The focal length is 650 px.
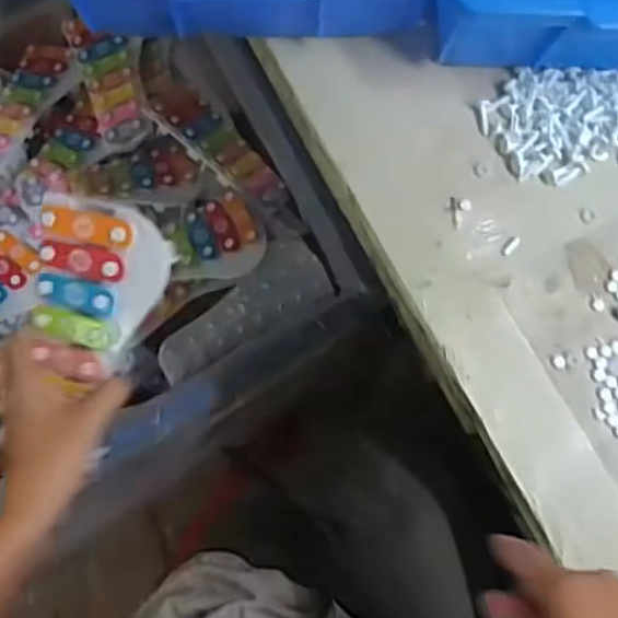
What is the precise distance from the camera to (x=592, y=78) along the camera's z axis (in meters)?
0.448

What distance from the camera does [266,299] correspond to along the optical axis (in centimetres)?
82.4

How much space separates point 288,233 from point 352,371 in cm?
27.3

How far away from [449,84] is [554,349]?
0.627 ft

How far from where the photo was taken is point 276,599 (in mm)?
478

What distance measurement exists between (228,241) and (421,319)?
1.438 ft

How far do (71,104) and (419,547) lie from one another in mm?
783

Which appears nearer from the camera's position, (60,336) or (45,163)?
(60,336)

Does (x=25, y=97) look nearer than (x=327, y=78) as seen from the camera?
No

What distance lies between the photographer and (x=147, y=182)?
853 mm

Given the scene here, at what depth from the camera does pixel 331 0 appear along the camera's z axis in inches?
15.29

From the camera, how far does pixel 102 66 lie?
887 millimetres

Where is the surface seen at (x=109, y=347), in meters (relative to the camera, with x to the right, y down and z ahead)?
(-0.155, 0.025, 0.517)

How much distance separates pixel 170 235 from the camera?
822 millimetres

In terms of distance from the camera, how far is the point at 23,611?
109.8 centimetres

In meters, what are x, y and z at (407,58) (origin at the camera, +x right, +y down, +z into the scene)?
(0.071, -0.182, 0.448)

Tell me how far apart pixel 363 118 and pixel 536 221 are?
135mm

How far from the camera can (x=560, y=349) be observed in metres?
0.429

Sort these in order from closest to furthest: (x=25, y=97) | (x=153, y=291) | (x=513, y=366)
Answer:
(x=513, y=366)
(x=153, y=291)
(x=25, y=97)

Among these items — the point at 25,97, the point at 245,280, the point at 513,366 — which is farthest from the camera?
the point at 25,97

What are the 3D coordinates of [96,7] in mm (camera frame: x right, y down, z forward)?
(-137, -194, 386)

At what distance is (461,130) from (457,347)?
0.148 meters

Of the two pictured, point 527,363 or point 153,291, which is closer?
point 527,363
